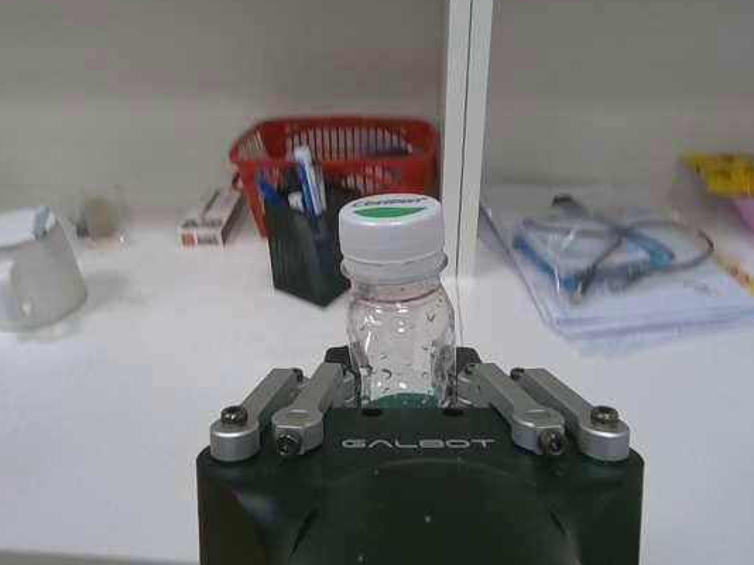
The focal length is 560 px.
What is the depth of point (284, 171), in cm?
62.6
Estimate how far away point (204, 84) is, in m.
0.77
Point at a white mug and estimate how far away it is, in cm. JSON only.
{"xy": [20, 271], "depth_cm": 51.5}
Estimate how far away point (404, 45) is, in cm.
72.5
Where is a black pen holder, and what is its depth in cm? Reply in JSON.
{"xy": [301, 260], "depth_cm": 55.0}
